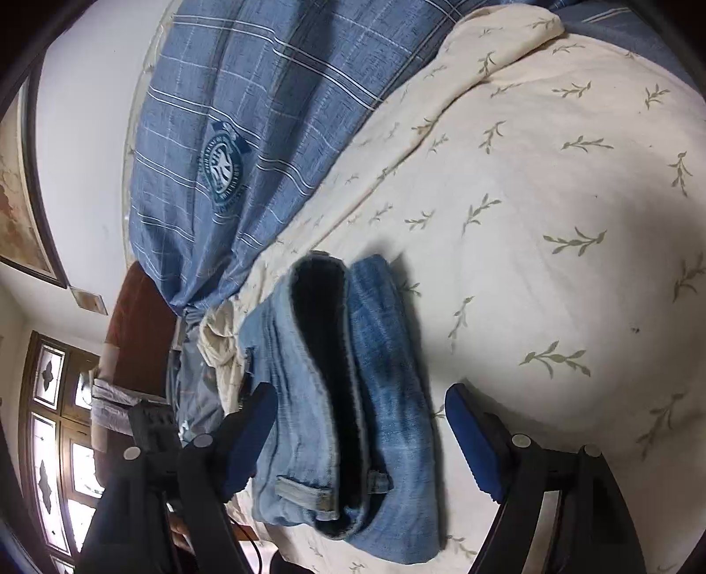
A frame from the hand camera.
nearer the camera? pixel column 208, row 180 or pixel column 226, row 319
Tell me briefly.
Answer:
Pixel column 208, row 180 is nearer the lens.
What distance separates pixel column 369, row 364 from pixel column 226, row 319 (inches)? Tell me briefly.
Answer:
My estimate is 20.2 inches.
Which one's further back, pixel column 327, row 210 or pixel column 458, row 210? Tell me briefly.
Answer:
My answer is pixel column 327, row 210.
How far away does pixel column 369, row 364 sit from the point where this was shot (inches)? Tell me briefly.
Answer:
I'd estimate 5.7 inches.
Compute the depth of pixel column 210, row 463 in camera coordinates. Use inches. Tell me briefly.
Answer:
Close to 2.5 inches.
